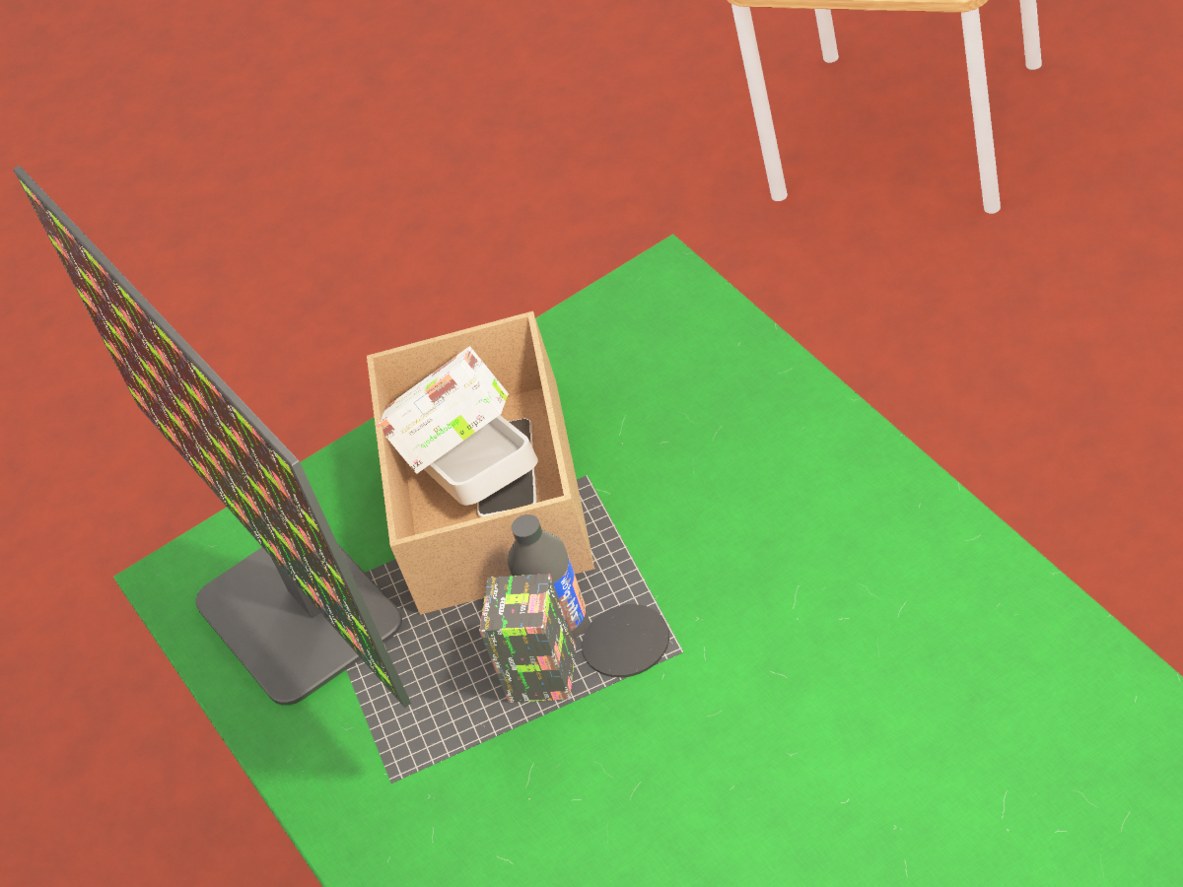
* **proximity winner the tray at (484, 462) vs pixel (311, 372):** the tray at (484, 462)
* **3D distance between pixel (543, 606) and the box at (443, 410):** 0.32 metres
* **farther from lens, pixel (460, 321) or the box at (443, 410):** pixel (460, 321)
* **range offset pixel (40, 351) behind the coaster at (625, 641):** 1.75 metres
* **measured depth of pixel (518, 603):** 2.33 metres
